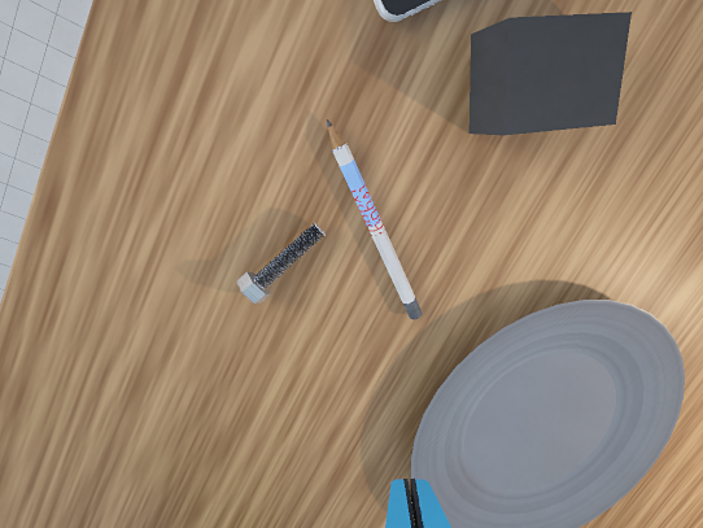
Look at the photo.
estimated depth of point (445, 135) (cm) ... 27
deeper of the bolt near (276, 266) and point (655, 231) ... point (655, 231)
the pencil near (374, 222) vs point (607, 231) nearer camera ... pencil near (374, 222)
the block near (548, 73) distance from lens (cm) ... 22
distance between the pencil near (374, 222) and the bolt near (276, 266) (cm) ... 7
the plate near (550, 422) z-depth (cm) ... 36
